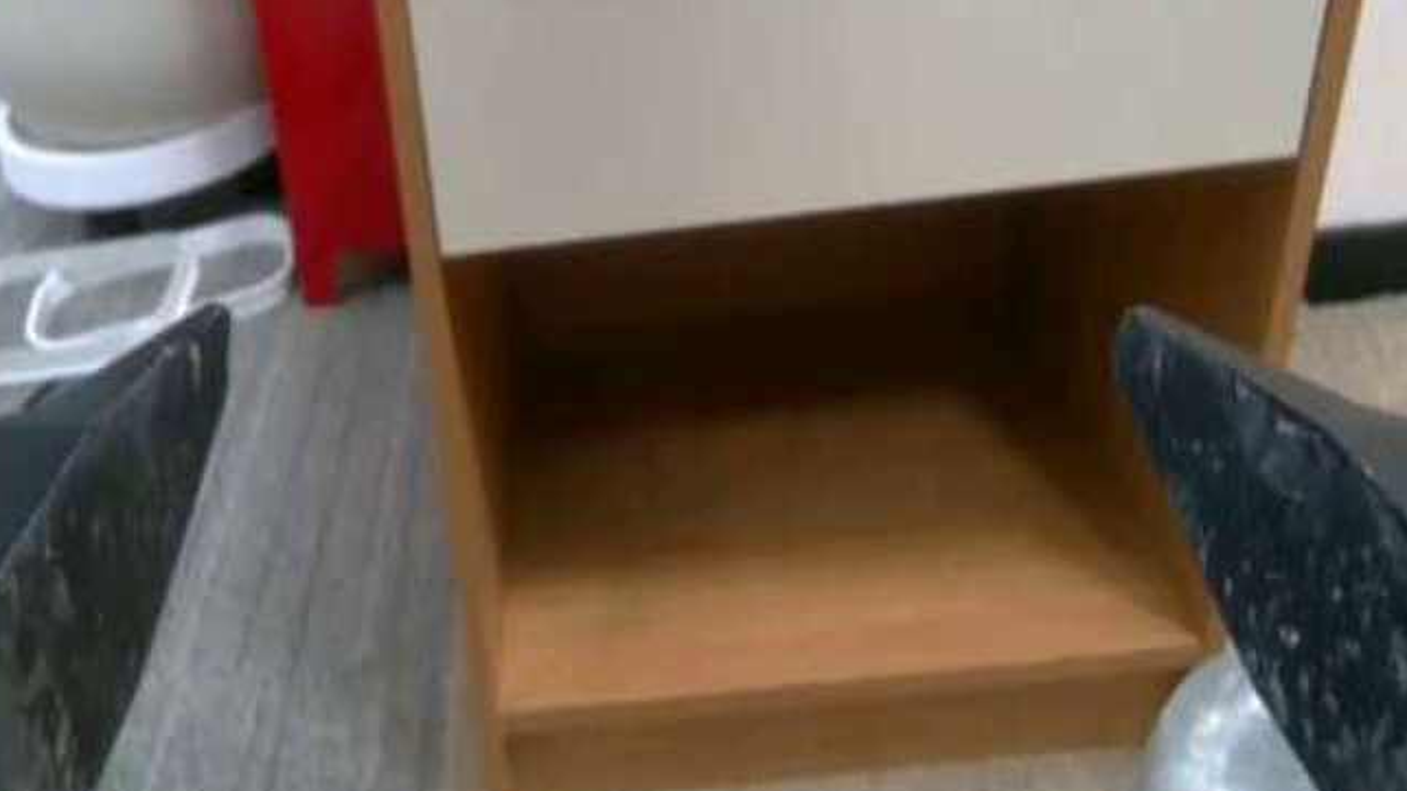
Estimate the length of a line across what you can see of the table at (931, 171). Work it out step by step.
Real span ≈ 38.4 cm
Edges: (409, 237), (1337, 121)
Span in the image = √((1337 − 409)² + (237 − 121)²) = 935 px
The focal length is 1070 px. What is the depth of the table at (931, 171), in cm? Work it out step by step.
Depth = focal length × real span / span in the image = 1070 × 38.4 / 935 = 43.9 cm
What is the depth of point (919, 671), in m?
0.55
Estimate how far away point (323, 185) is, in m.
0.99
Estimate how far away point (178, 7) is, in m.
1.01
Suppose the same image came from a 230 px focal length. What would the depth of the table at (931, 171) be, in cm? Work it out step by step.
Depth = focal length × real span / span in the image = 230 × 38.4 / 935 = 9.4 cm
